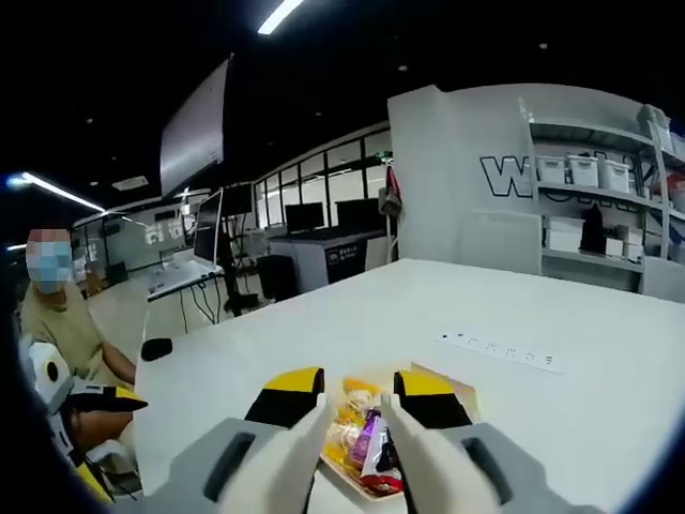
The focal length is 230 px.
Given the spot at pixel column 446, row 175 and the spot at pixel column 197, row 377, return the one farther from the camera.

the spot at pixel column 446, row 175

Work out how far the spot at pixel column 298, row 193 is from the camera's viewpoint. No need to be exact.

4827 mm

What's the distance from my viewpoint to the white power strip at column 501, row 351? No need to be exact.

346 mm

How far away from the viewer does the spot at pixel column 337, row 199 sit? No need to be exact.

4185 mm

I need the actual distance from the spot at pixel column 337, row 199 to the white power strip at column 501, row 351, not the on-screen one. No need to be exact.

4165 mm

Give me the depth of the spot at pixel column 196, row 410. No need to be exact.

236 mm

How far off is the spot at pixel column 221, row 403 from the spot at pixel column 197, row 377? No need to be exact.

100 mm

